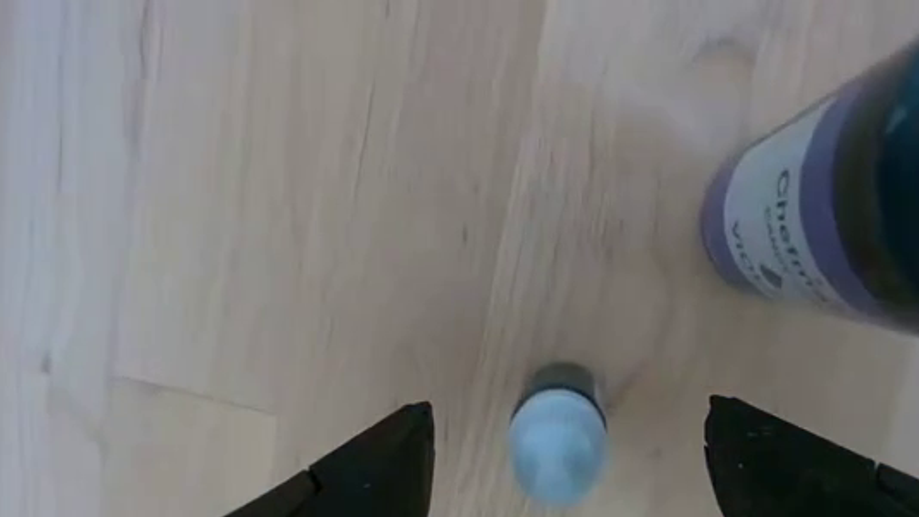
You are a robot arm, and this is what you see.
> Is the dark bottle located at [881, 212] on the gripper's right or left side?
right
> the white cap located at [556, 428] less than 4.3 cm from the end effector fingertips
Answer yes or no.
yes
